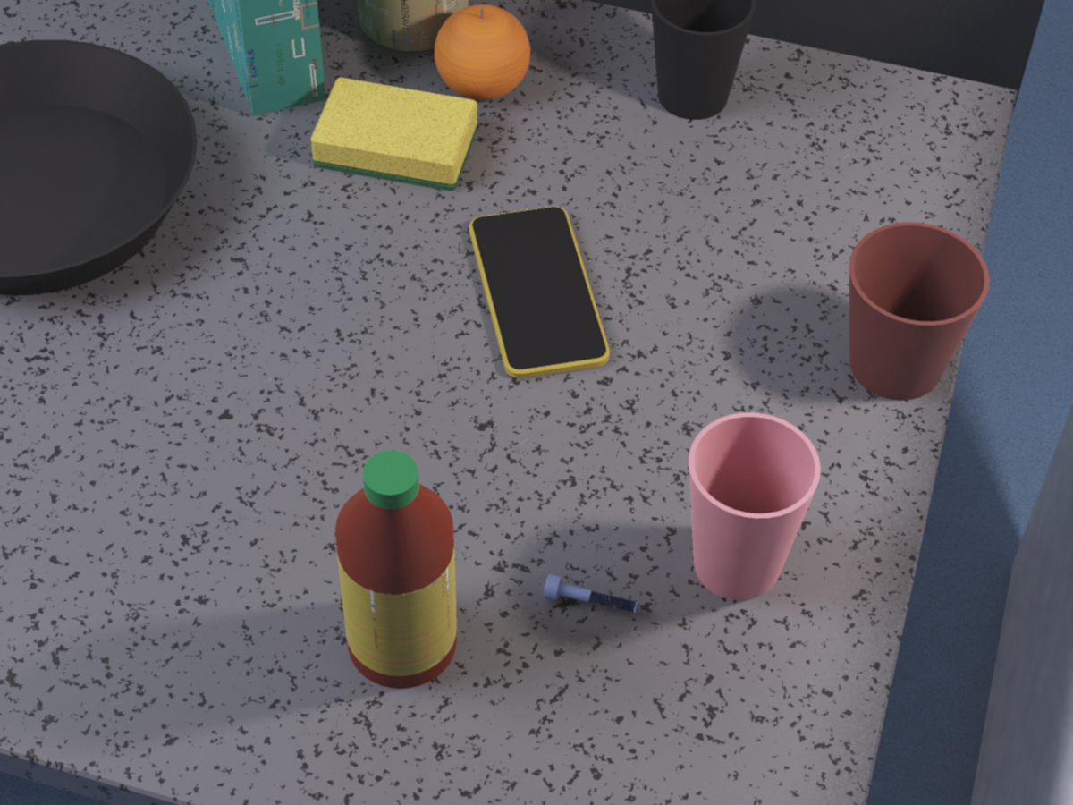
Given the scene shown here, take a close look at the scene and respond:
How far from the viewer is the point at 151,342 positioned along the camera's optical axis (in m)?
1.323

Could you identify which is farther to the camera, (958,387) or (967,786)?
(958,387)

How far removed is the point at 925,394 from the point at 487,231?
1.077 ft

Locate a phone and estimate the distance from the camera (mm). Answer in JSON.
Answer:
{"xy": [538, 292], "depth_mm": 1346}

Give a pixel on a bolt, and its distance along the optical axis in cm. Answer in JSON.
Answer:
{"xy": [585, 595], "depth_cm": 118.8}

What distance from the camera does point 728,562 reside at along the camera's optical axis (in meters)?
1.163

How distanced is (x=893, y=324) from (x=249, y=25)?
515 millimetres

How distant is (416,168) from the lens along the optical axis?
1.407 m

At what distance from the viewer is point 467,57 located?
1431 millimetres

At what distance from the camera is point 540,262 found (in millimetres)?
1364

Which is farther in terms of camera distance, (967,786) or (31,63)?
(967,786)

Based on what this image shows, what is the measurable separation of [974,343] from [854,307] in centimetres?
93.2

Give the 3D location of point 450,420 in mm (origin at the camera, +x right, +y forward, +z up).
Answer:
(-57, 1285, -12)

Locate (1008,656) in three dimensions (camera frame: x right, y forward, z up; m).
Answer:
(0.435, 1.785, -0.234)

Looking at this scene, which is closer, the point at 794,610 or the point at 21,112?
the point at 794,610

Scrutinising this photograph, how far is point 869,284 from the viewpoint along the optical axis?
4.264 feet

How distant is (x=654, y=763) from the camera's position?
113.0cm

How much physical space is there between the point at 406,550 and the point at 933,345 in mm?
393

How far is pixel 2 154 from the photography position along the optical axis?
142.8 cm
